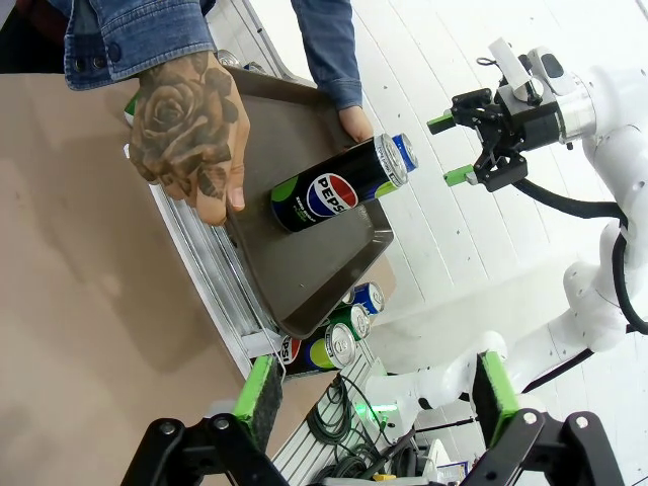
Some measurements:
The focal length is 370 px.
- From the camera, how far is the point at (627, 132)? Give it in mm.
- 343 millimetres.
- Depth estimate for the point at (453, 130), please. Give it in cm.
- 164.0 centimetres.
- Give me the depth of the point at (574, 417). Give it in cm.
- 7.9 centimetres.
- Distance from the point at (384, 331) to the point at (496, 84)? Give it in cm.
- 146.6 centimetres.
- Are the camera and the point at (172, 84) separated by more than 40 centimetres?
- No.
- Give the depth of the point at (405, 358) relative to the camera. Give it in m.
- 2.044 metres.
